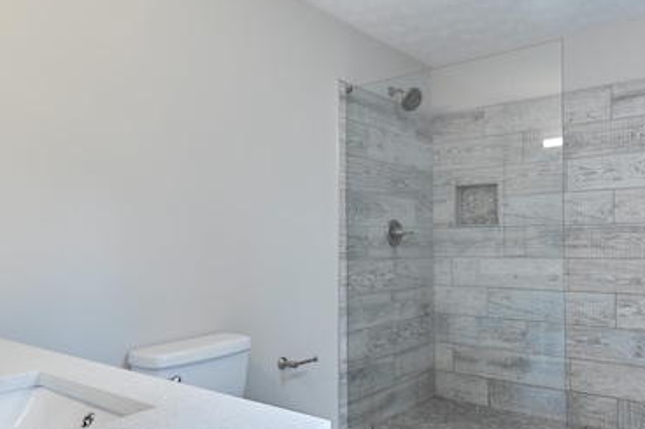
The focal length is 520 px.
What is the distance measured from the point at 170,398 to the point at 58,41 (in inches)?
55.4

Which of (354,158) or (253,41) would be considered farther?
(354,158)

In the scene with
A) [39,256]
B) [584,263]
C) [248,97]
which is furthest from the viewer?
[584,263]

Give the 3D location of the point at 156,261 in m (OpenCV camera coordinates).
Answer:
(-0.60, 0.19, 2.03)

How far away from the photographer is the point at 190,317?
6.92 feet

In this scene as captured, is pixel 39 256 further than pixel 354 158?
No

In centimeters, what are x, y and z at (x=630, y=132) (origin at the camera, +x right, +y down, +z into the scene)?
(168, -45, 272)

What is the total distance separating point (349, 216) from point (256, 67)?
890mm

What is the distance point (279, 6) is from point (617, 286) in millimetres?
2267

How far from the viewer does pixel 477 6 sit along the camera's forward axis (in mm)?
2644

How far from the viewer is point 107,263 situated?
1.90 meters

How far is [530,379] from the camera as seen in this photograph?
2.72 meters

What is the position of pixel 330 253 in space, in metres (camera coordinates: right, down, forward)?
(0.05, 0.21, 2.74)

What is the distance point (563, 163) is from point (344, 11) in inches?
55.9

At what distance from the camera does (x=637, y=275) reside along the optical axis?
263cm

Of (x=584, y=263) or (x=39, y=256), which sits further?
(x=584, y=263)

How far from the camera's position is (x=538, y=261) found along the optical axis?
8.86 feet

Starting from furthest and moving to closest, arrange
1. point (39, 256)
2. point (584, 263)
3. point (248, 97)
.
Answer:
point (584, 263), point (248, 97), point (39, 256)

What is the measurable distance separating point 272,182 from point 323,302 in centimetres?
67

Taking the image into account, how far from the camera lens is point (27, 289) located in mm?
1724

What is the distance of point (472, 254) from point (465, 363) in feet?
2.22

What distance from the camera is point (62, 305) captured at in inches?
70.5

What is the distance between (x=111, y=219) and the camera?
1.92m
